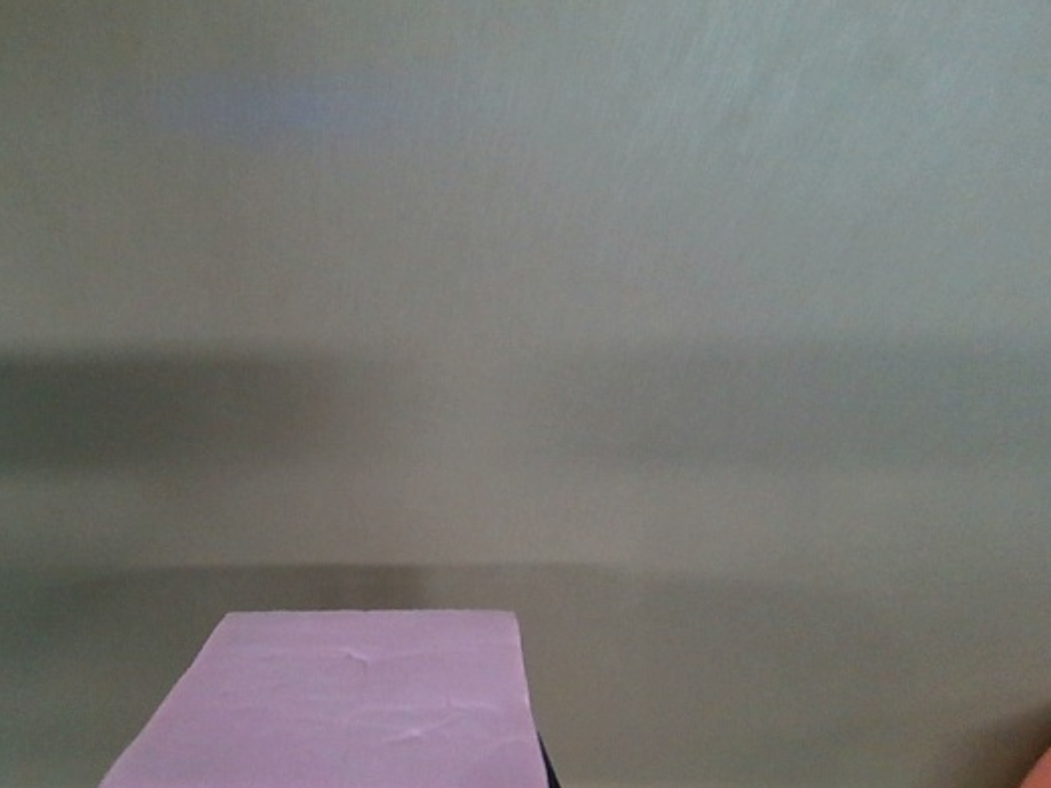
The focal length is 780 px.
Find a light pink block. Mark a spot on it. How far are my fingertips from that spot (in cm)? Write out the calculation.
Where the fingertips would meet: at (365, 760), depth: about 16.4 cm
Light pink block: at (323, 736), depth: about 11.2 cm
Forward = object depth - fingertip depth = 11.2 - 16.4 = -5.2 cm
Right of the fingertips: about -0.3 cm
Down from the fingertips: about -2.2 cm
Total distance = sqrt(forward^2 + right^2 + down^2) = sqrt((-5.2)^2 + (-0.3)^2 + (-2.2)^2) = 5.7 cm
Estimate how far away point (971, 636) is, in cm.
21.7
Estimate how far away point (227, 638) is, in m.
0.148
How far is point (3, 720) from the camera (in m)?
0.230
